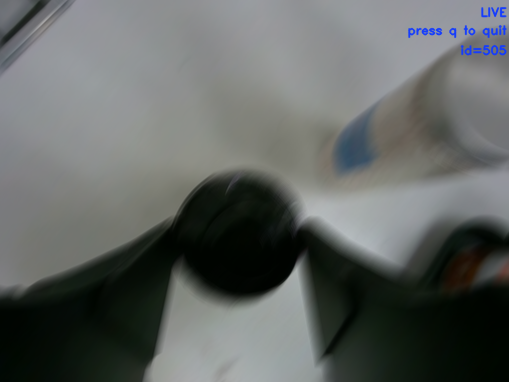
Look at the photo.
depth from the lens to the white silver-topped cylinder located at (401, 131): 156 mm
